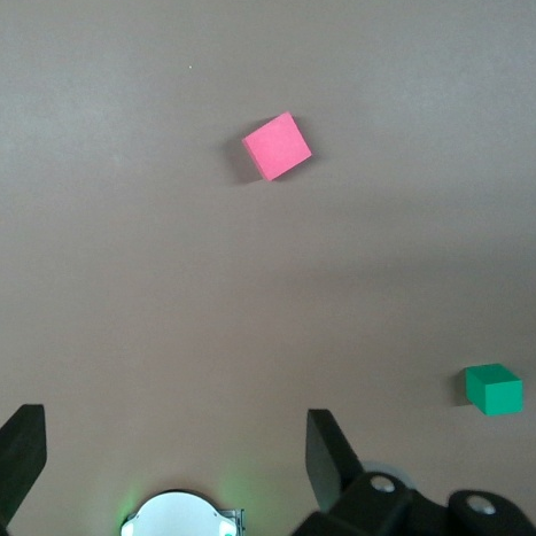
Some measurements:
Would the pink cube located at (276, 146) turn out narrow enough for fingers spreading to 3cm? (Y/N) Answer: N
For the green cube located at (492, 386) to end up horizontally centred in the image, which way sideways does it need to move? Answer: left
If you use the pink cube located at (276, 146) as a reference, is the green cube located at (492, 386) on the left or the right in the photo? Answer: right
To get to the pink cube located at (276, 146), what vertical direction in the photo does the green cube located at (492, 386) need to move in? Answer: up
